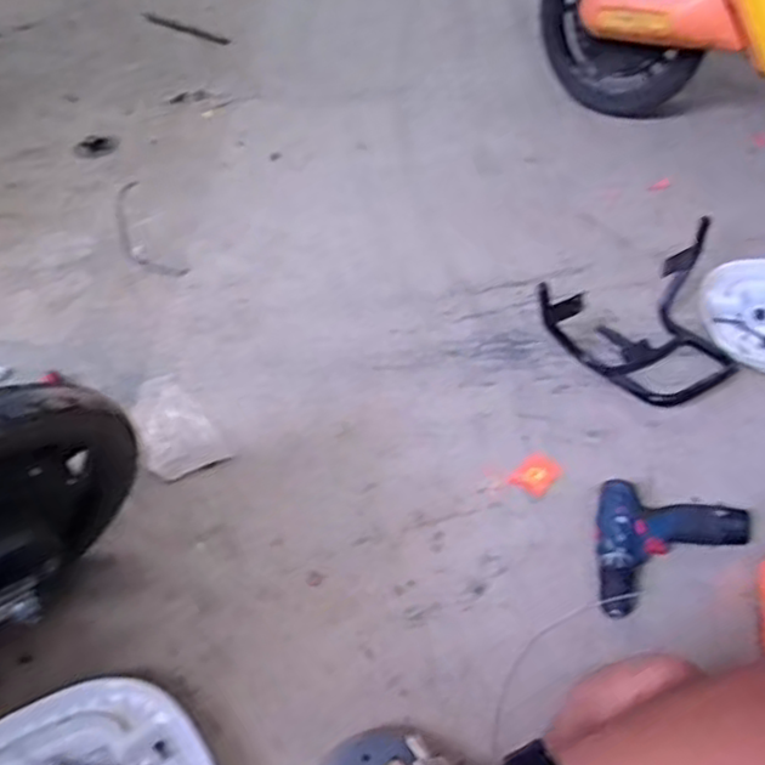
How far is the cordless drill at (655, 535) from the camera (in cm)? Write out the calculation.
Edge pixels: (596, 536), (751, 536)
True size ≈ 19.2 cm
Size in the image = 751 - 596 = 155 px
Focal length ≈ 830 px
Depth = focal length * true size / size in the image = 830 * 19.2 / 155 = 102.8 cm
